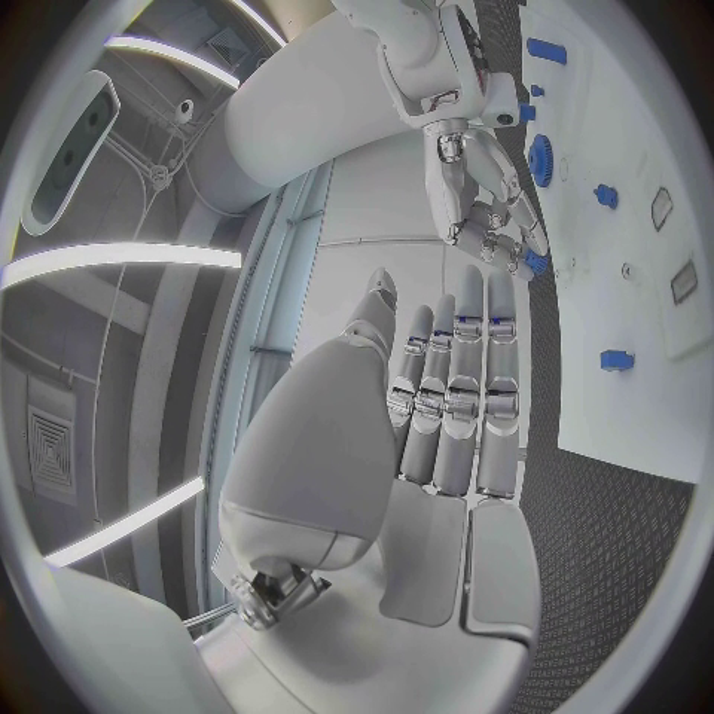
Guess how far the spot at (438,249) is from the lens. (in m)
1.03
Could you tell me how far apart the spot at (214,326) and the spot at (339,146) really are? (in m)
1.67
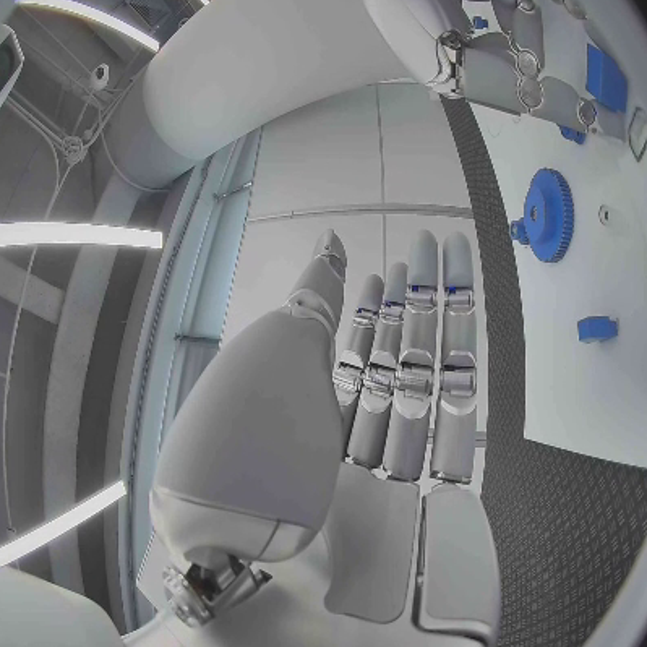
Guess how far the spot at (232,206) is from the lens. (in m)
1.88
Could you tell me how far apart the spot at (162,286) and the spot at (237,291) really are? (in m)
0.93
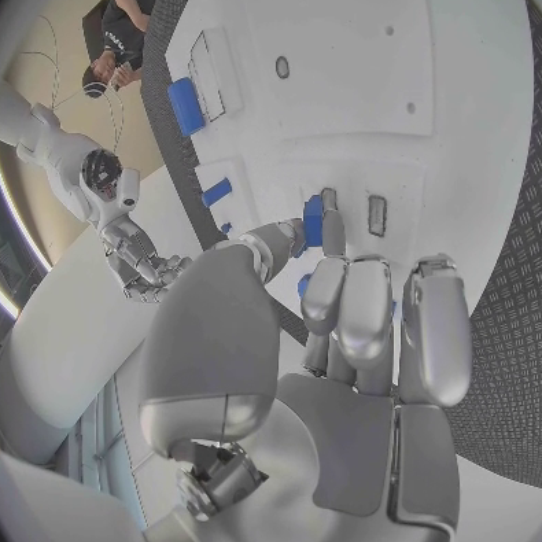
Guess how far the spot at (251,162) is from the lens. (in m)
0.18
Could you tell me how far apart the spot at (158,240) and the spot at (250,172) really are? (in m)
1.43
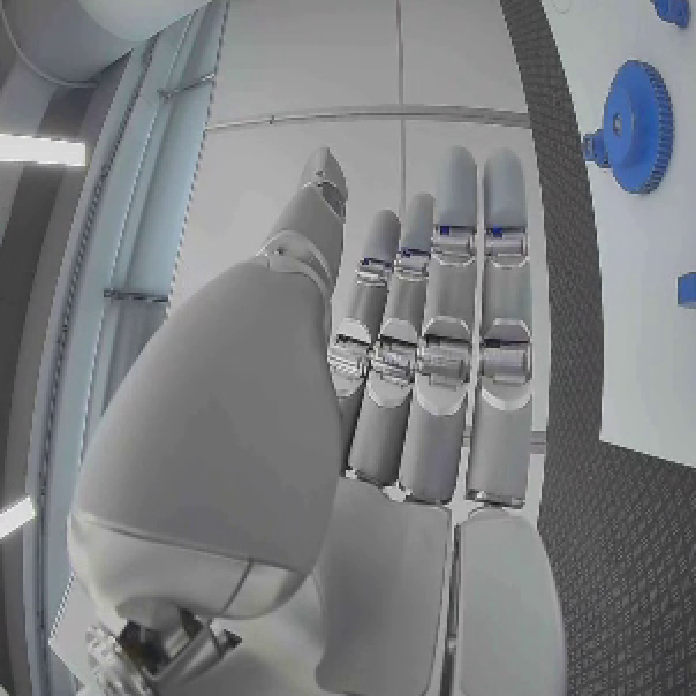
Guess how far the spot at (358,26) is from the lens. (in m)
1.05
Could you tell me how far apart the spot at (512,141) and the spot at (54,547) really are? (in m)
2.85
